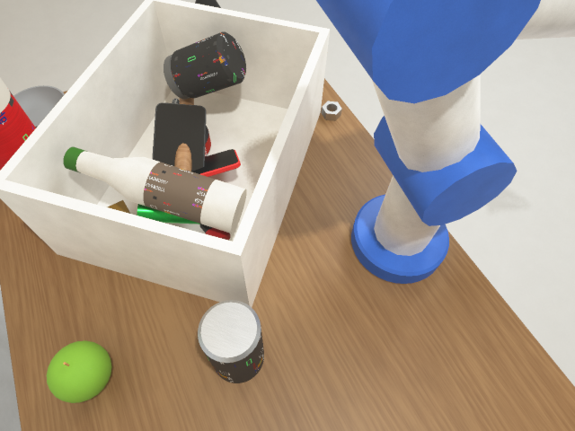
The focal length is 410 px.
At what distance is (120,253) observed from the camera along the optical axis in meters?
0.519

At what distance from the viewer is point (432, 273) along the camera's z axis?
23.31 inches

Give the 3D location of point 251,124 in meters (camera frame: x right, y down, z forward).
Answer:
(-0.066, -0.165, 0.744)

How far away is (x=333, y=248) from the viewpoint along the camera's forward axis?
616 millimetres

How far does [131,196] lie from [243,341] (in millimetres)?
232

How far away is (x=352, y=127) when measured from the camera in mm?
749

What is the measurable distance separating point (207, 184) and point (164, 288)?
0.175m

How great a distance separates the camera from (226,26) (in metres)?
0.657

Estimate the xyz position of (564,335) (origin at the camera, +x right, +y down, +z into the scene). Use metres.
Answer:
(0.813, 0.352, 1.203)

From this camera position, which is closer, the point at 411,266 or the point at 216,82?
the point at 411,266

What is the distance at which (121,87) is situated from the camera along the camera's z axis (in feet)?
2.075

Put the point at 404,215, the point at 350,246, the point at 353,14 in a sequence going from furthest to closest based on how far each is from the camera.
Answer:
the point at 350,246 → the point at 404,215 → the point at 353,14

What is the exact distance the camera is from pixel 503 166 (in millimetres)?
396

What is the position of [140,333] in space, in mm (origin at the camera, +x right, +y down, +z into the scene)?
(-195, 157, 544)

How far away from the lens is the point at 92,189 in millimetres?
626

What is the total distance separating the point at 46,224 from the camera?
19.98 inches

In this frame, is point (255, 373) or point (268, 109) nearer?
point (255, 373)

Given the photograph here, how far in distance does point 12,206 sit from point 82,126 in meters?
0.144

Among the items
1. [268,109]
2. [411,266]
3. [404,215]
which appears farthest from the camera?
[268,109]

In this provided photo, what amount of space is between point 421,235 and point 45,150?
486 millimetres

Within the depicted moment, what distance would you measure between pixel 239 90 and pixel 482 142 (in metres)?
0.487

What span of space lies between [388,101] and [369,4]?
120mm
